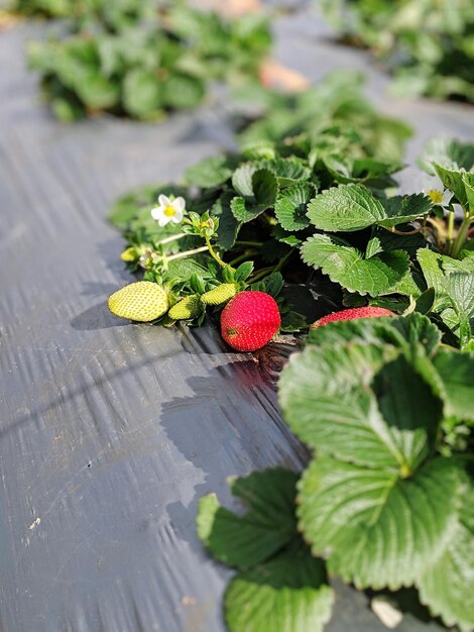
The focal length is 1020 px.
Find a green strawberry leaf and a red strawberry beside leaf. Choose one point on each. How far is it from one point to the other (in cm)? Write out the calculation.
Green strawberry leaf: pixel (377, 518), depth ≈ 42.8 cm
Red strawberry beside leaf: pixel (353, 315), depth ≈ 51.6 cm
Difference in the image plane ≈ 8.5 cm
Depth difference = 51.6 - 42.8 = 8.8 cm
Distance = √(difference in the image plane² + depth difference²) = √(8.5² + 8.8²) = 12.2 cm
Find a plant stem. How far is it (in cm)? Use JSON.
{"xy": [187, 253], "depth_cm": 57.5}
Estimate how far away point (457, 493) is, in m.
0.43
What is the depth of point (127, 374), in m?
0.56
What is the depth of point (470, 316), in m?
0.52
